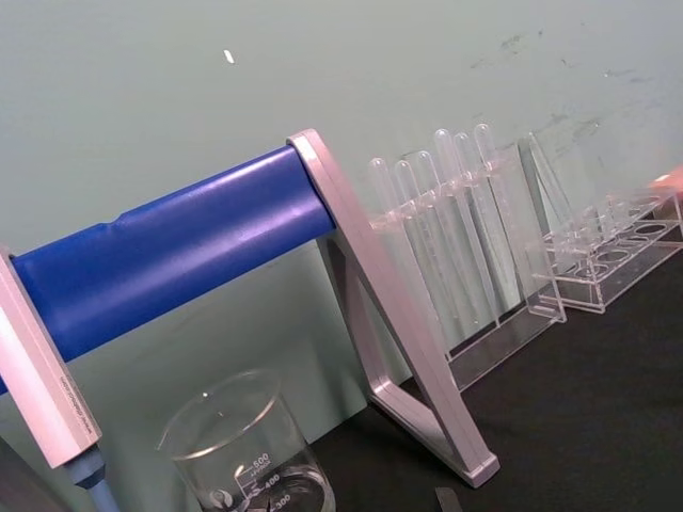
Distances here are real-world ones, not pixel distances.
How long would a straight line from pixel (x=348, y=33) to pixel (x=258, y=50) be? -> 8.0 cm
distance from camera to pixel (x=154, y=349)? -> The camera is 35.6 cm from pixel (x=154, y=349).
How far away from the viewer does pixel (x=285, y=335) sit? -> I'd say 39.5 cm.
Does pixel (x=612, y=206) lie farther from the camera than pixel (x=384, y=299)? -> Yes
